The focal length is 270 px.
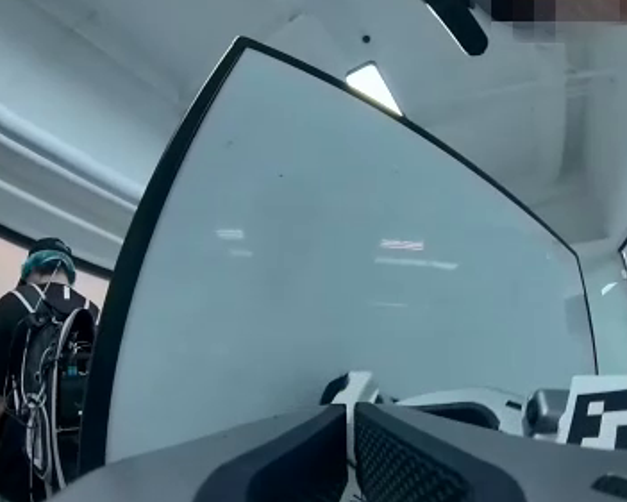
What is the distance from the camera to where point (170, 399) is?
17.9 centimetres

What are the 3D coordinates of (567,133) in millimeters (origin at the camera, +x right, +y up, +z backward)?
(2396, 1232, -1862)

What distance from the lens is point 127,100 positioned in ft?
5.76

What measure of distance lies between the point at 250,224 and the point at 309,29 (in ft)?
6.76

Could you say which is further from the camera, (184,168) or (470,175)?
(470,175)

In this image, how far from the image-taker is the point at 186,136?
0.861ft

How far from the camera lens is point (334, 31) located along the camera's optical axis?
1.64 metres

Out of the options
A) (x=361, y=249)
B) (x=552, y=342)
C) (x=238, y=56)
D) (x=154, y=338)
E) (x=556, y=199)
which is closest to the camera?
(x=154, y=338)

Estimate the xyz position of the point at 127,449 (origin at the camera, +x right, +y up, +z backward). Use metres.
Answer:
(-0.143, -0.140, -0.151)

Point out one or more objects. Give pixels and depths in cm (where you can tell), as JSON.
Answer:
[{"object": "whiteboard", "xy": [367, 270], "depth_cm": 29.8}, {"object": "backpack", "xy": [40, 358]}]

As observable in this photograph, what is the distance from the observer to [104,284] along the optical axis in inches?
75.11

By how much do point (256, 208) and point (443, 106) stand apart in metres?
2.42

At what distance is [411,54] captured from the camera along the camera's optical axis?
1.71 m

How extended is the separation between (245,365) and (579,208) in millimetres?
3627

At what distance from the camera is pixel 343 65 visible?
1.86 m

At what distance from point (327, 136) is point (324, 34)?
190.6cm

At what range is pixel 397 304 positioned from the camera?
29.8 centimetres

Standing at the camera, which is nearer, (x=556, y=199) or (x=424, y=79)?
(x=424, y=79)
